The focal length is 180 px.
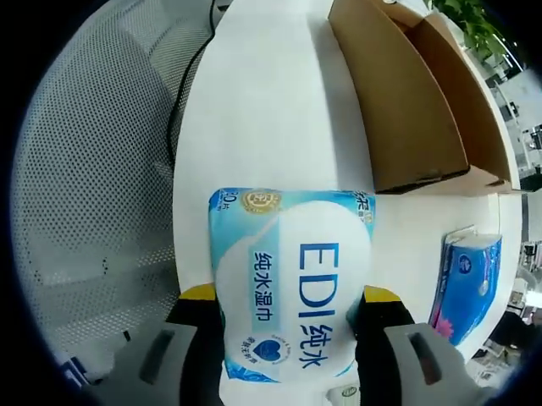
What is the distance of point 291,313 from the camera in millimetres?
70

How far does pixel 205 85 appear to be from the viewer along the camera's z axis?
133 millimetres

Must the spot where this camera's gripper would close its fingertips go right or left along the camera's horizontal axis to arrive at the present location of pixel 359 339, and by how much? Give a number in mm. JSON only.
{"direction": "right", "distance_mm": 27}

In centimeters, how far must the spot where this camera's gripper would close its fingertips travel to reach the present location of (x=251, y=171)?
9.0

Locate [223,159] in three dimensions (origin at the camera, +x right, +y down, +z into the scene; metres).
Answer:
(-0.048, -0.037, 0.130)

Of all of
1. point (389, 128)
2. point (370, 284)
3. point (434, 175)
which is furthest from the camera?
point (370, 284)

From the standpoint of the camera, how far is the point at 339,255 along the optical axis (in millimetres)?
75

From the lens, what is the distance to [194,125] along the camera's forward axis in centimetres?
13.0

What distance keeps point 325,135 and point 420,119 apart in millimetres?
80

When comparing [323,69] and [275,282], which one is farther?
[323,69]

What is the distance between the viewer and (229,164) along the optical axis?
0.130 metres

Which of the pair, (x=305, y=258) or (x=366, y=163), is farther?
(x=366, y=163)

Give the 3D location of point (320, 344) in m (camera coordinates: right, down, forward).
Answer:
(0.018, 0.070, 0.069)

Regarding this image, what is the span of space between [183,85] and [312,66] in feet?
0.467

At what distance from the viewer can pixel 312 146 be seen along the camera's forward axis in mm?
136

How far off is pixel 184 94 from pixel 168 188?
10.4cm

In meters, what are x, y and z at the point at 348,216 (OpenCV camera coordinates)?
(0.029, 0.004, 0.078)

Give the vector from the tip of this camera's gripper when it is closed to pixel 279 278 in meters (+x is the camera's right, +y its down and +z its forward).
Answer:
(-0.013, -0.025, -0.056)

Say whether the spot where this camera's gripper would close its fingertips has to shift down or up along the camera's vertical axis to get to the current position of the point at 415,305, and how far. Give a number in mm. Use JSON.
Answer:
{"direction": "down", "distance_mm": 54}

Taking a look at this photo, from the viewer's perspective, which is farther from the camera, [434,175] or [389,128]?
[389,128]

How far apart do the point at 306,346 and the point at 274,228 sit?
0.063 m

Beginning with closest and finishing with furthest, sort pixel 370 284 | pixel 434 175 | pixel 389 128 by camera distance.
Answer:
pixel 434 175, pixel 389 128, pixel 370 284

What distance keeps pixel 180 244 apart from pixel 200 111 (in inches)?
4.60

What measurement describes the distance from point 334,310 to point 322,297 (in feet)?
0.035

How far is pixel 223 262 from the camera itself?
0.073 meters

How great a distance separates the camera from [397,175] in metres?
0.106

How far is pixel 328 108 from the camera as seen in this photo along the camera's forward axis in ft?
0.459
